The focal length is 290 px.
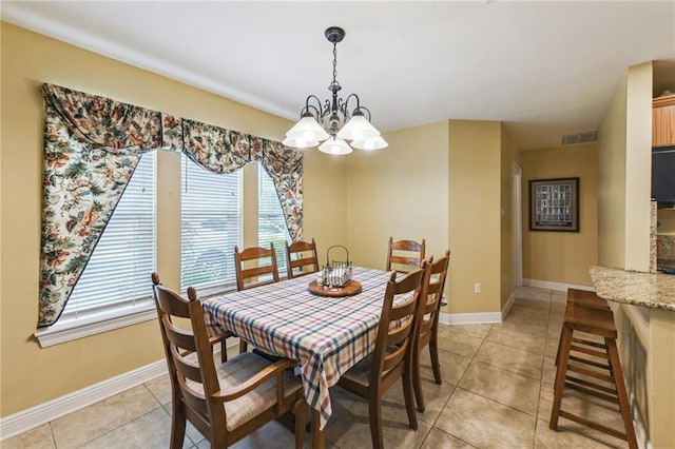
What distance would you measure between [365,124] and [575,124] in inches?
131

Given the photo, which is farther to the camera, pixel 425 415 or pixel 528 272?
pixel 528 272

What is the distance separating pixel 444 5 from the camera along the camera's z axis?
156 centimetres

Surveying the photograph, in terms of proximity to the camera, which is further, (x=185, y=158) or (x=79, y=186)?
(x=185, y=158)

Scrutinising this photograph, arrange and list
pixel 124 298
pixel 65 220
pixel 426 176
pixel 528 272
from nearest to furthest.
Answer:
pixel 65 220 < pixel 124 298 < pixel 426 176 < pixel 528 272

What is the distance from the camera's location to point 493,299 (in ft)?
11.3

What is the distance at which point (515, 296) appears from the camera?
441cm

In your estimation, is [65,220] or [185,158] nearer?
[65,220]

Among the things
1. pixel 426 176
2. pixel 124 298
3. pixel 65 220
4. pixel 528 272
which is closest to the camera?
pixel 65 220

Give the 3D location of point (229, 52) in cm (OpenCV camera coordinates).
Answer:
(-76, -121, 203)

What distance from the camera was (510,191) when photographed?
4043mm

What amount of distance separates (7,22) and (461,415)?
3692mm

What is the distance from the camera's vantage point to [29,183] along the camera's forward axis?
5.79 feet

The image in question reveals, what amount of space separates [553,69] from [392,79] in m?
1.21

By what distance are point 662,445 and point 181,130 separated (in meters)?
3.58

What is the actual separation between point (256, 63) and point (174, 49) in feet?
1.80

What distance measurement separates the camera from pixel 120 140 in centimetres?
207

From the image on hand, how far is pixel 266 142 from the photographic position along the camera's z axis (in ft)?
10.0

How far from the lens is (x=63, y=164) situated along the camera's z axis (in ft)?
6.08

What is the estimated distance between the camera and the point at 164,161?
93.6 inches

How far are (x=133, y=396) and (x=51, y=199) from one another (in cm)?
147

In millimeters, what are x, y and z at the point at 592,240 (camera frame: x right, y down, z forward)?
(3896, 250, 4402)

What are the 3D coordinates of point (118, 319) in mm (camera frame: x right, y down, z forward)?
(-1617, 705, 2127)
